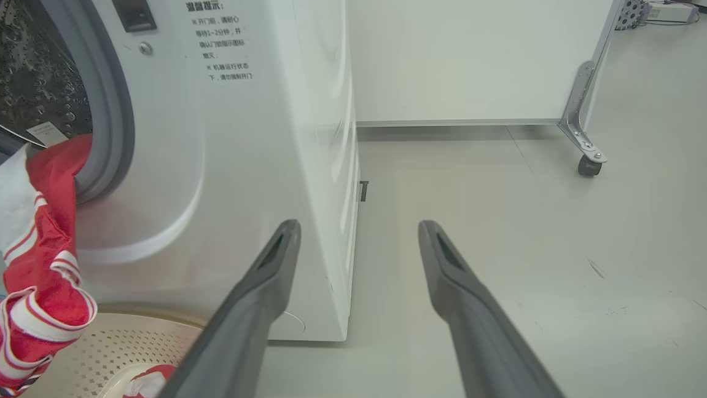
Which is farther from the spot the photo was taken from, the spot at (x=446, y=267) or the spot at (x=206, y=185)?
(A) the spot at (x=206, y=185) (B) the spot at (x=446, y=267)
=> (A)
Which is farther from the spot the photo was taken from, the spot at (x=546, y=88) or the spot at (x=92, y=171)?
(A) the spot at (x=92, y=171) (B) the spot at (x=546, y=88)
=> (B)
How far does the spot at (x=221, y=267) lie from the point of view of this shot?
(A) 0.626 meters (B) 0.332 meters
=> (B)
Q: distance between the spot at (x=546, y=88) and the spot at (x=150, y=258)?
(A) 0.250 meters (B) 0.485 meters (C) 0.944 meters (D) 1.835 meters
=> (C)
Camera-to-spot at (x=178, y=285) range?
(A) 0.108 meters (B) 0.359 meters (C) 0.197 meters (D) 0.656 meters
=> (B)
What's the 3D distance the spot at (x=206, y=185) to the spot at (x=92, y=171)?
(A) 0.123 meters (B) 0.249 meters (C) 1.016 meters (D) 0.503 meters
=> (A)
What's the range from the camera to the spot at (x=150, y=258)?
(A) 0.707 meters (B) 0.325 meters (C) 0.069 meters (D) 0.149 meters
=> (B)
